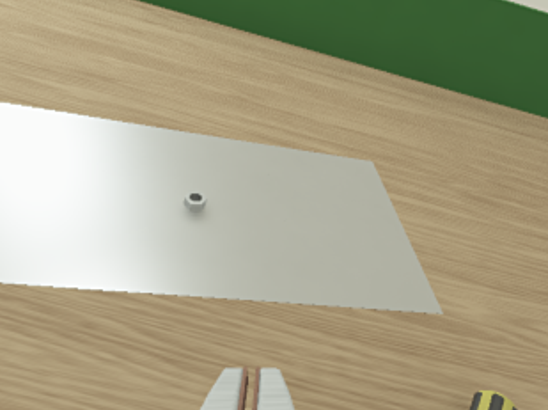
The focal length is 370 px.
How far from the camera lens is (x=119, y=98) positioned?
409 mm

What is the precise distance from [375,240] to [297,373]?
152 mm

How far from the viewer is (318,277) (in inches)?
11.22

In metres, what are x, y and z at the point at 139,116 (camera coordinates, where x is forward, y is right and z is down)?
(0.392, -0.141, -0.091)

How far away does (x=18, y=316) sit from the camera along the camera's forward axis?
0.208 metres

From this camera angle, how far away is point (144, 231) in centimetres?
27.7

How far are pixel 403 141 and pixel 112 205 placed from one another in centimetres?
37.0

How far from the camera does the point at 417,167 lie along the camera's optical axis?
453 mm

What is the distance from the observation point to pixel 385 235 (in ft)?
1.126

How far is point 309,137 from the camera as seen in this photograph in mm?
445

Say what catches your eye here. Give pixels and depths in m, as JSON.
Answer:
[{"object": "nut", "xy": [195, 197], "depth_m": 0.314}]

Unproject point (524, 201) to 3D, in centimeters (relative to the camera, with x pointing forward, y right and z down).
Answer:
(45.4, 29.7, -0.2)

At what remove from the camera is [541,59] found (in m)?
0.689
